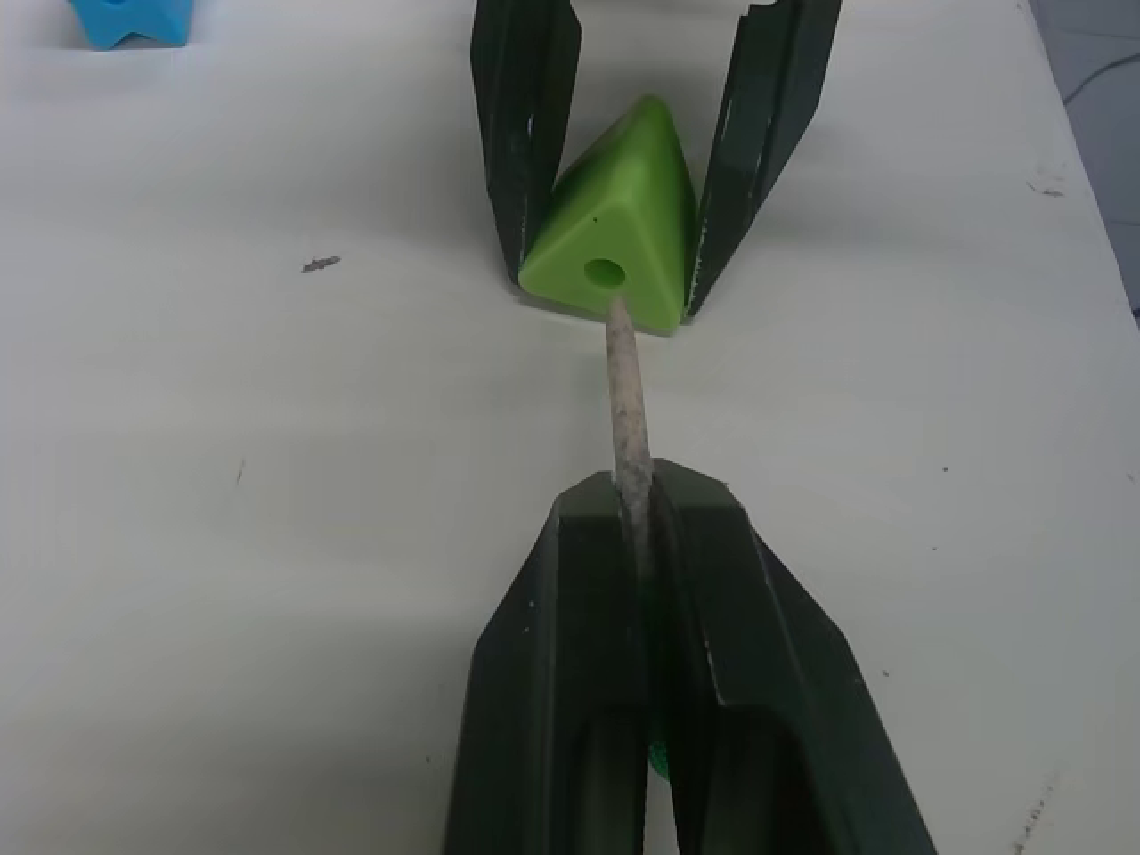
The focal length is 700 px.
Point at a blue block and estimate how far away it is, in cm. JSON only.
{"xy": [155, 27], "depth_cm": 16.6}
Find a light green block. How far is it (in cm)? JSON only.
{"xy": [615, 236], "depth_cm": 11.9}
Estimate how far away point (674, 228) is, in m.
0.127
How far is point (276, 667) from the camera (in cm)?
10.5
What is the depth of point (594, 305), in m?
0.131
